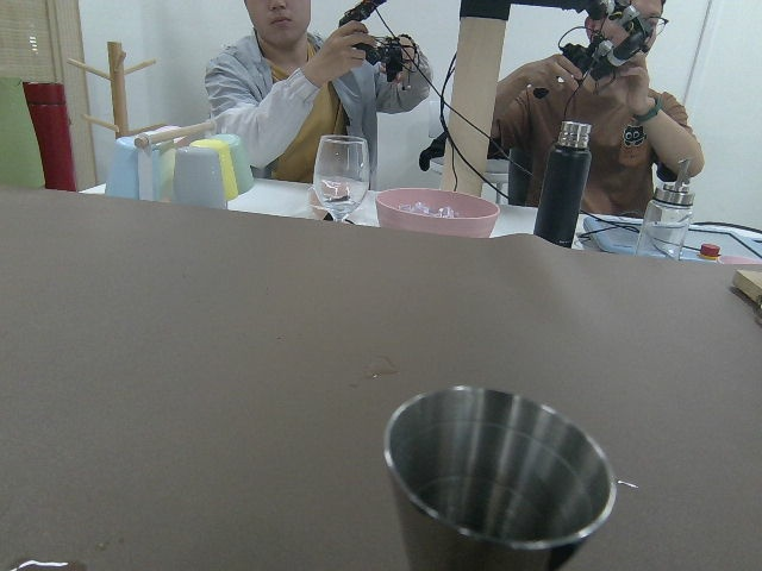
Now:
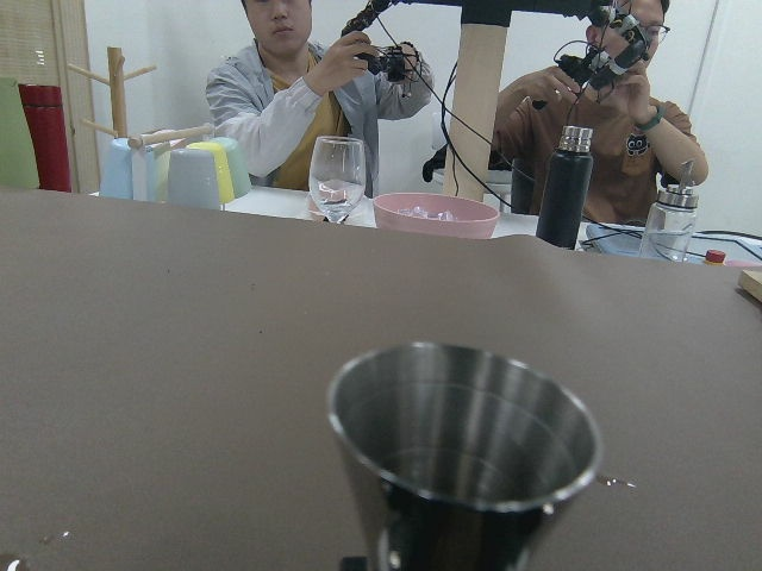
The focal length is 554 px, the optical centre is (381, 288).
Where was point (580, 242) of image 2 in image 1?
[577, 235]
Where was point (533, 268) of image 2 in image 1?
[536, 268]
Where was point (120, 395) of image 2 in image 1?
[153, 404]
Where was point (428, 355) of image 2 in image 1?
[466, 397]
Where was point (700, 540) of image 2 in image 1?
[698, 538]
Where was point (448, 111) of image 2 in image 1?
[447, 104]
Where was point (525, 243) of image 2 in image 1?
[526, 243]
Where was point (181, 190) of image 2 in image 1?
[187, 190]
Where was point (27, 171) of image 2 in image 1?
[33, 171]
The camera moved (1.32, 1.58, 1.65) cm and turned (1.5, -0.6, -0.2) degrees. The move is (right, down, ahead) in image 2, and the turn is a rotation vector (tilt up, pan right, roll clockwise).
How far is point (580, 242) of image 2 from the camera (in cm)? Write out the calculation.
In image 1: (577, 235)
Lens distortion: small
Without the rotation = (577, 235) rotated by (-1.5, 0.6, 0.2) degrees = (583, 250)
Disparity in y = 250 - 242 = 8 px, too small to triangulate
Depth ≈ 112.5 cm
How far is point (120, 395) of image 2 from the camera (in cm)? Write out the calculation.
In image 1: (153, 404)
Lens distortion: small
Without the rotation = (153, 404) rotated by (-1.5, 0.6, 0.2) degrees = (158, 418)
Disparity in x = 158 - 120 = 38 px
Pixels from centre = 158 - 381 = -223 px
Depth = (focal length × move right - pixels from centre × move ahead) / disparity = (554 × 1.32 - (-223) × 1.65) / 38 = (731.28 - (-367.95)) / 38 = 1099.23 / 38 = 28.9 cm
